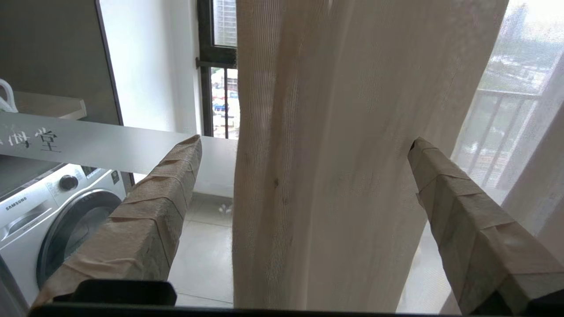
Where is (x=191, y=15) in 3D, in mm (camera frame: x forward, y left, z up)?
(1700, 554, 890)

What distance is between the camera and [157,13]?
1564 mm

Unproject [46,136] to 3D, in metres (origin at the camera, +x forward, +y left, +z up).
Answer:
(0.399, 0.334, 0.038)

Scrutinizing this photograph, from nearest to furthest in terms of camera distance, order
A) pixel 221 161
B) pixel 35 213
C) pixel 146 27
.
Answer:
pixel 221 161 → pixel 35 213 → pixel 146 27

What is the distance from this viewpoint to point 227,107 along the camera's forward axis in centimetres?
201.9

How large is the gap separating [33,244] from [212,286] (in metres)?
0.879

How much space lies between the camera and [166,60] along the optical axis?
5.634 ft

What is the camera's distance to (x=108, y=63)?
1256mm

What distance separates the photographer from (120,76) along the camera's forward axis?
1.337 meters

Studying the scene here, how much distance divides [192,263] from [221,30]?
58.39 inches

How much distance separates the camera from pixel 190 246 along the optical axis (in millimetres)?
1839

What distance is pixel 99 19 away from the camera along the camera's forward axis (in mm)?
1182

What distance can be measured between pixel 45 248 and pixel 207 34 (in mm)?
1444

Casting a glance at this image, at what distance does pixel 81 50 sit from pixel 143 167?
119.5cm

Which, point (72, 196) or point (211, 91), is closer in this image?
point (72, 196)

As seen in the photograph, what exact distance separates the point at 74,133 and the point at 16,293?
959 mm

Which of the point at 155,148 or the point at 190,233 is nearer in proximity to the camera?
the point at 155,148

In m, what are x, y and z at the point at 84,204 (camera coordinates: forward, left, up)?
(1.162, 0.814, -0.166)

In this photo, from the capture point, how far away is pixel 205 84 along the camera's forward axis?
1.964 meters

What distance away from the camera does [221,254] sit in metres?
1.810

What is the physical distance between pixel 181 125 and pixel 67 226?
1044mm

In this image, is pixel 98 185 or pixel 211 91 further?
pixel 211 91

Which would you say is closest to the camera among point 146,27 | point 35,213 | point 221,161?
point 221,161
